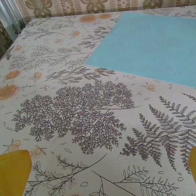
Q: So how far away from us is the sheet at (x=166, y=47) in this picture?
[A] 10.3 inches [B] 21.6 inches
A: [A] 10.3 inches
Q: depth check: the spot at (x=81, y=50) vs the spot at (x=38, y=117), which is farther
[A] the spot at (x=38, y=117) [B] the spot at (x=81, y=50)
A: [B] the spot at (x=81, y=50)
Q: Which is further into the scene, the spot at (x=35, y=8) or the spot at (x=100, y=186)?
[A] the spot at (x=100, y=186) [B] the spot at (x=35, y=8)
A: [B] the spot at (x=35, y=8)
